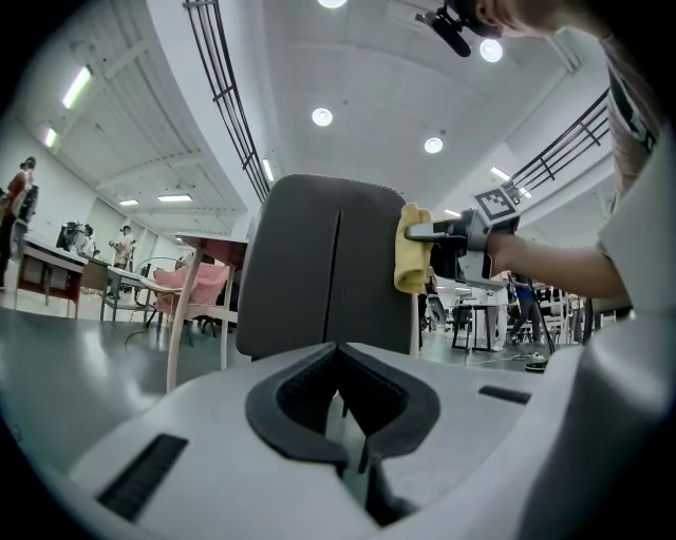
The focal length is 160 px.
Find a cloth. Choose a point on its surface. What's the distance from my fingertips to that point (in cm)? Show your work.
Where the fingertips would meet: pixel (347, 341), depth ≈ 11.0 cm
Cloth: pixel (411, 248), depth ≈ 27.0 cm
Ahead = object depth − fingertip depth = 27.0 − 11.0 = 16.0 cm
Right of the fingertips ≈ 12.6 cm
Down from the fingertips ≈ -8.9 cm
Straight-line distance = √(ahead² + right² + down²) = √(16.0² + 12.6² + (-8.9)²) = 22.2 cm
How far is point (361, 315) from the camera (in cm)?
30.5
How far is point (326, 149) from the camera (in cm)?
506.2
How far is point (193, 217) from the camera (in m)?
3.813
